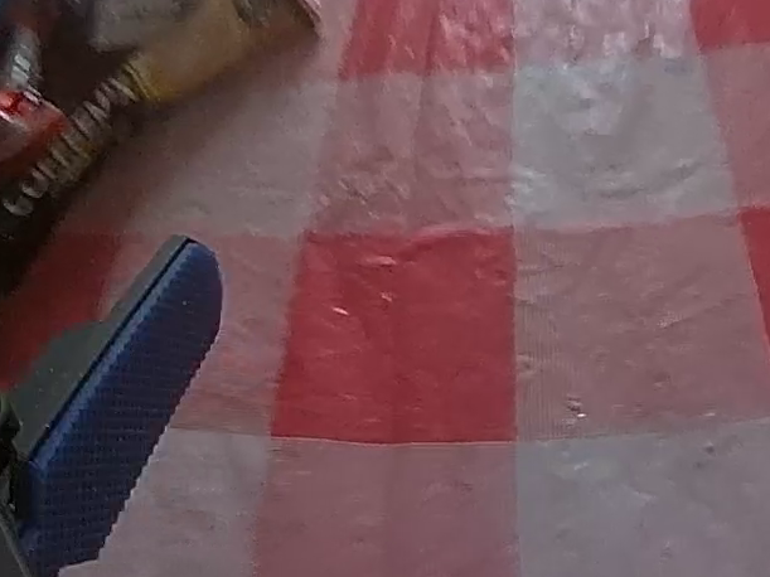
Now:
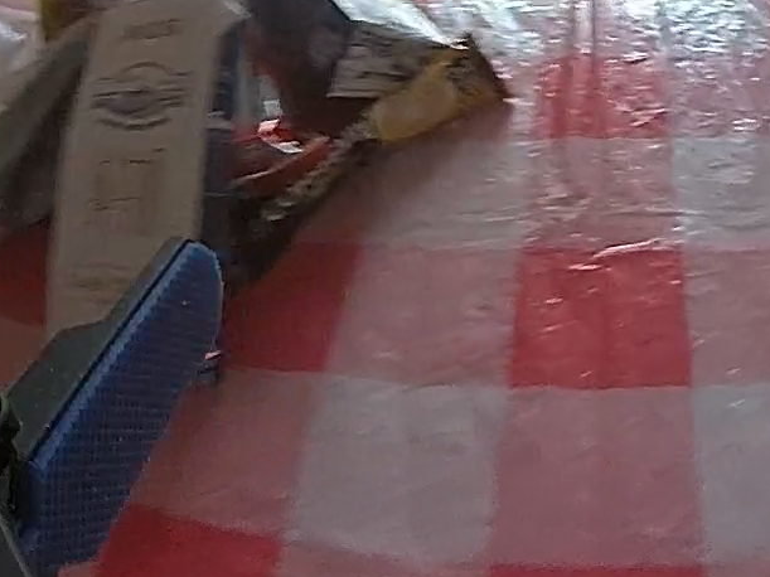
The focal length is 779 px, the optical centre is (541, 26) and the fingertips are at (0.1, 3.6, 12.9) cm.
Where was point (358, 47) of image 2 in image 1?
out of view
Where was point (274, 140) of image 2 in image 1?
[8, 113]
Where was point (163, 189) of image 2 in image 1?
out of view
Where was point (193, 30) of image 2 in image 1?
out of view
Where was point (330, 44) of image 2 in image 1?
out of view
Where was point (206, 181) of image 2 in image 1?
out of view
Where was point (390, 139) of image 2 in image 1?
[160, 95]
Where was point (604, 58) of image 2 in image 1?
out of view
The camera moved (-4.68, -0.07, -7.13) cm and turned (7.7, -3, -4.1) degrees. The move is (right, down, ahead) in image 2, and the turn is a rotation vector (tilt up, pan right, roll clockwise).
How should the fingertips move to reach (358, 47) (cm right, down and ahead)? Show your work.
In image 1: out of view, so can't triangulate
Depth by eye ~ 29.4 cm
Right of the camera ~ -7.1 cm
Down from the camera ~ 0.8 cm
Offset = (right, down, depth) - fingertips = (-7.1, 0.8, 29.4) - (0.1, 3.6, 12.9) = (-7.2, -2.8, 16.5) cm
Between the fingers? no
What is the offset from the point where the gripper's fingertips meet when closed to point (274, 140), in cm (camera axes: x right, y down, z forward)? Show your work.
In image 1: (8, 113)
Lens distortion: too large to triangulate
Depth by eye ~ 25.0 cm
Right of the camera ~ -9.0 cm
Down from the camera ~ 3.9 cm
Offset = (right, down, depth) - fingertips = (-9.0, 3.9, 25.0) - (0.1, 3.6, 12.9) = (-9.1, 0.3, 12.1) cm
Between the fingers? no
